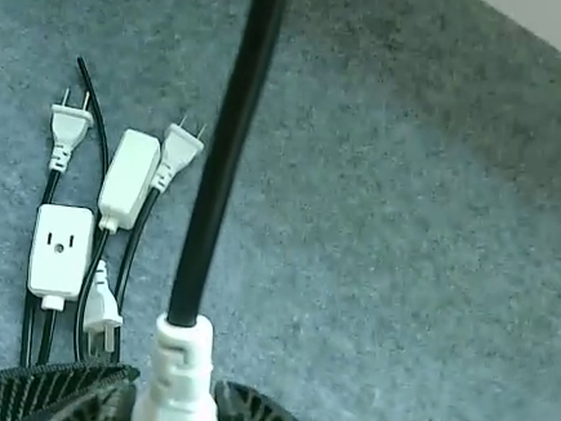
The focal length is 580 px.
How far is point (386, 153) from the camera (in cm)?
36.6
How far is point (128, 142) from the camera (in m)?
0.33
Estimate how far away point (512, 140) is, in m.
0.37
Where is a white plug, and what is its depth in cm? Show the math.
Location: (63, 231)
Edges: (52, 308), (67, 206)
Apparent span = sqrt((67 - 52)^2 + (308 - 206)^2) = 103 px
True span: about 5.7 cm
Distance = focal length * true span / apparent span = 580 * 5.7 / 103 = 32.1 cm
